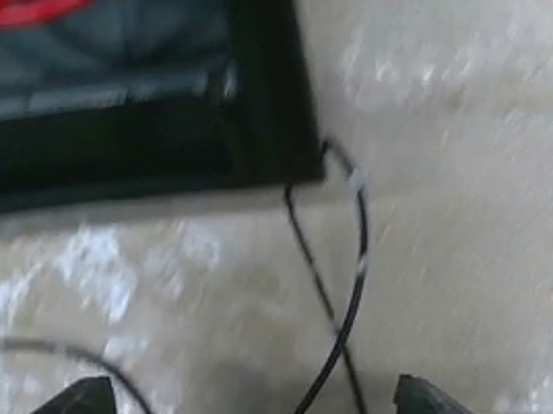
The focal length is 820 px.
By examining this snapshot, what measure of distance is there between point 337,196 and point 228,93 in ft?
0.17

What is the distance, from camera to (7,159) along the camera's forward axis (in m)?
0.14

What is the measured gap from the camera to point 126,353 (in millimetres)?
175

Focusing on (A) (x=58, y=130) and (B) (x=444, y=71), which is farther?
(B) (x=444, y=71)

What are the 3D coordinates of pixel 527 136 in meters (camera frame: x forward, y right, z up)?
(0.162, 0.049, 0.013)

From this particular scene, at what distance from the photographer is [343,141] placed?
0.17m

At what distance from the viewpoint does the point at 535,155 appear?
162mm

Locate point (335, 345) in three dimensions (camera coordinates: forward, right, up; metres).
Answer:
(0.169, 0.012, -0.029)

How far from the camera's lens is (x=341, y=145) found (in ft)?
0.55

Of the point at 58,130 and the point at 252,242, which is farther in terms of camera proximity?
the point at 252,242

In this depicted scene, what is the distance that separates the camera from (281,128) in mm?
126

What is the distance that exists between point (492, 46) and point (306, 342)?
0.229ft

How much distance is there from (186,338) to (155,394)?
1.5cm

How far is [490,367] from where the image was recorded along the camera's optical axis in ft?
0.54

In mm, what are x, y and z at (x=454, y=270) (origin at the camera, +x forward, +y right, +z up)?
(165, 36, -13)

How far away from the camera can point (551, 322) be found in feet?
0.53

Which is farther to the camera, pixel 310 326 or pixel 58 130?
pixel 310 326

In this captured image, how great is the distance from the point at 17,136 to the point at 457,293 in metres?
0.09

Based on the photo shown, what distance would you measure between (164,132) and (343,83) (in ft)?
0.16

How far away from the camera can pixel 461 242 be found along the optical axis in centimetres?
16.4

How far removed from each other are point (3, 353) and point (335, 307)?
0.249 feet
